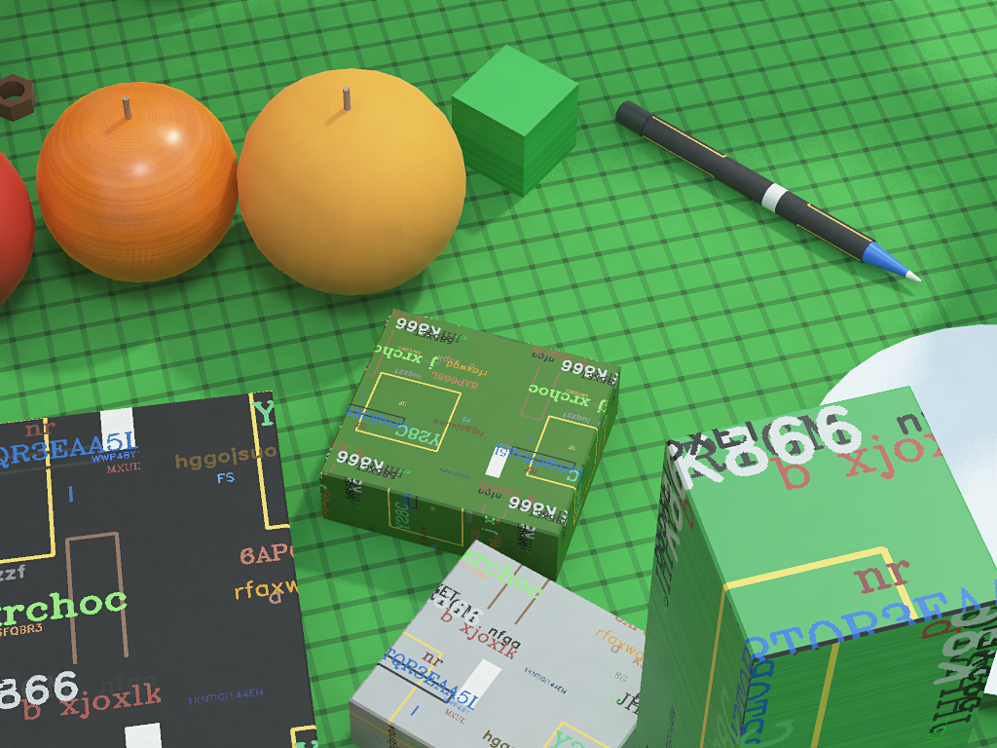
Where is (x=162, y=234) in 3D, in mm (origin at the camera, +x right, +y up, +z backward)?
(-121, 50, -902)

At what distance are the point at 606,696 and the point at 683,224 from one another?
9.08 inches

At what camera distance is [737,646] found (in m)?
0.631

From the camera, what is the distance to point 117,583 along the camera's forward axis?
0.834m

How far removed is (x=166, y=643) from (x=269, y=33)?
30.8 centimetres

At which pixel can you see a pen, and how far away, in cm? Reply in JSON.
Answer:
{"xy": [758, 188], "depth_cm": 96.5}

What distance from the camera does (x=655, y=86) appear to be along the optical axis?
101.1cm

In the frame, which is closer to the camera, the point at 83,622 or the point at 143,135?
the point at 83,622

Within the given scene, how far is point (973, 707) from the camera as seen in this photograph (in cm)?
67.1

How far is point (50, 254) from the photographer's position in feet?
3.129

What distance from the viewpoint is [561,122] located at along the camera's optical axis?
96.7 centimetres

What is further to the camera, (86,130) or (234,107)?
(234,107)

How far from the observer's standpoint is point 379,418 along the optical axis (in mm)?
871

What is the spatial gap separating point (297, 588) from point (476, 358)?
111 mm

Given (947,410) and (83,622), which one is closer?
(83,622)

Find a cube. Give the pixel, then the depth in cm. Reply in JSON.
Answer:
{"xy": [515, 120], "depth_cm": 95.1}

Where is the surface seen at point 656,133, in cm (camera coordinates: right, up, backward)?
(6.2, 9.4, -98.3)

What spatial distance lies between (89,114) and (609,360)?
0.687ft

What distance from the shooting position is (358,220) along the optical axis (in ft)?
2.912
